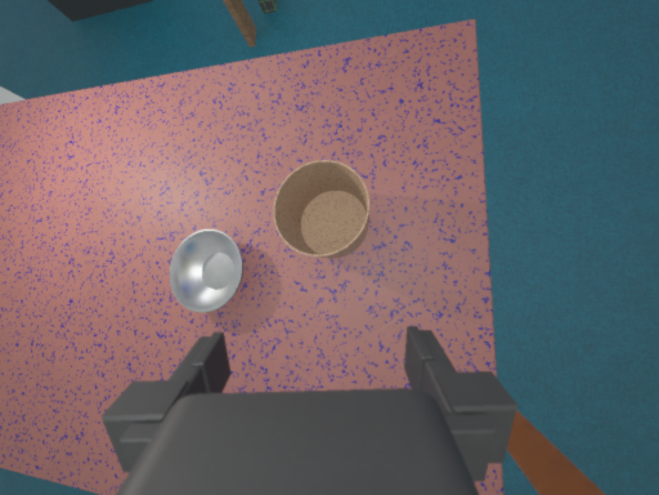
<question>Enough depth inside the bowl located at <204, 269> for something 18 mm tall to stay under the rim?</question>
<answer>Yes</answer>
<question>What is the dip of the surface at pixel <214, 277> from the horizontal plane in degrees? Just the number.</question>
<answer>0</answer>
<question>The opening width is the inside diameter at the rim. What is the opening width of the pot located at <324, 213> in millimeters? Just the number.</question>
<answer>109</answer>
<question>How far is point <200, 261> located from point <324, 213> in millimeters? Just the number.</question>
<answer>209</answer>
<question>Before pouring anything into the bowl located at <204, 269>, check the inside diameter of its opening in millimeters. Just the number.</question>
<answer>115</answer>
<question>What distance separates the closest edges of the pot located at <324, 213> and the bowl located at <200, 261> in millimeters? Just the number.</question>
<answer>81</answer>
